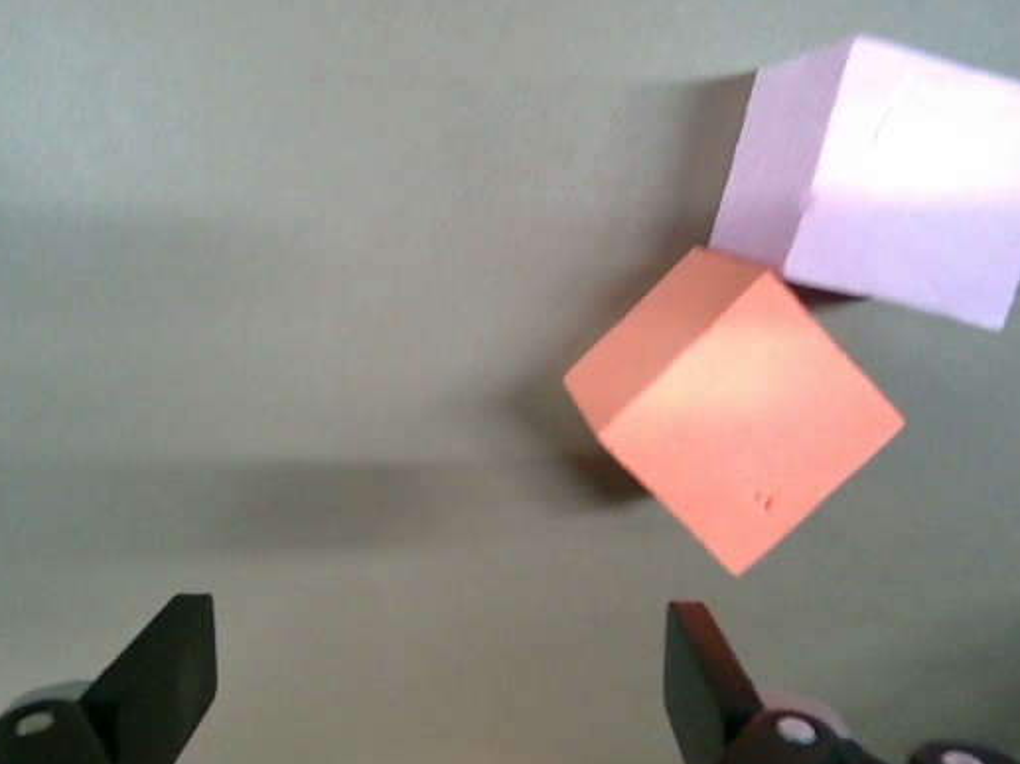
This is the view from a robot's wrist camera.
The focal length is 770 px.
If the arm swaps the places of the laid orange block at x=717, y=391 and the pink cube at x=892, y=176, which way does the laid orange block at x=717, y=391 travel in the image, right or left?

right

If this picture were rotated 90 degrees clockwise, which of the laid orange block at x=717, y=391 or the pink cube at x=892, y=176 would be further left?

the laid orange block

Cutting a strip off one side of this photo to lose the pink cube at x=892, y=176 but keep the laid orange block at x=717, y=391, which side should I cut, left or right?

right

